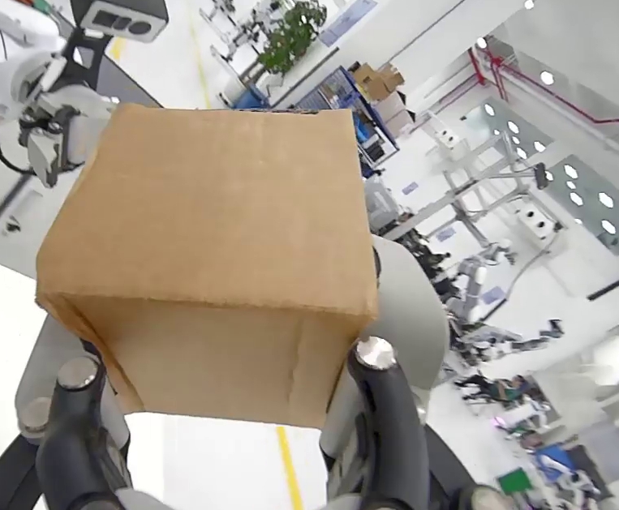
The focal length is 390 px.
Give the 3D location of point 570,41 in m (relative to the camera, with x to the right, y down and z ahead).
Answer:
(3.612, -2.943, 5.811)

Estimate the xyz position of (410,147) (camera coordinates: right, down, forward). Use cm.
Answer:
(160.9, -172.6, 673.4)

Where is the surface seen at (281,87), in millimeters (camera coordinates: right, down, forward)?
(-400, -2261, 5425)

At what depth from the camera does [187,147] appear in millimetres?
112

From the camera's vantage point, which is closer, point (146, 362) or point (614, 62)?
point (146, 362)

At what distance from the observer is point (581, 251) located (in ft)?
22.249

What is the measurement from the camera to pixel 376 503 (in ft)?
0.209

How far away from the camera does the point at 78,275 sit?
8.2 cm

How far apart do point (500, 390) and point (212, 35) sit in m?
7.274

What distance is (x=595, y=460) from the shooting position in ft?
19.181

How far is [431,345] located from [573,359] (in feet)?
26.467

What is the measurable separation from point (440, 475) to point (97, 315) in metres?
0.082

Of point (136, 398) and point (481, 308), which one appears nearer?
point (136, 398)

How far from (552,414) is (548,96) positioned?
16.702 feet

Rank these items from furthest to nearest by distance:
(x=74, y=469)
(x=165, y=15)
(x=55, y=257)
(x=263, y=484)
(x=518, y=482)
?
(x=518, y=482) → (x=263, y=484) → (x=165, y=15) → (x=55, y=257) → (x=74, y=469)

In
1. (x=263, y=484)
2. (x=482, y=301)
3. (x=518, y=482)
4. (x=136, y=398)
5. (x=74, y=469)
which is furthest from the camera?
(x=518, y=482)

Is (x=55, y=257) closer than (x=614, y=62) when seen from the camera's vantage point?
Yes

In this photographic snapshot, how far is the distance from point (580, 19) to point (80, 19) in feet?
23.097

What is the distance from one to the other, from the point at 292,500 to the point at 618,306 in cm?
661.0

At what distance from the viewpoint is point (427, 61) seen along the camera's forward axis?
542.9 centimetres

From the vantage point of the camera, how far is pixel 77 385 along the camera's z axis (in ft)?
0.250

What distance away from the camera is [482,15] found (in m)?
5.156

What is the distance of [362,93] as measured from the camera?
5152mm
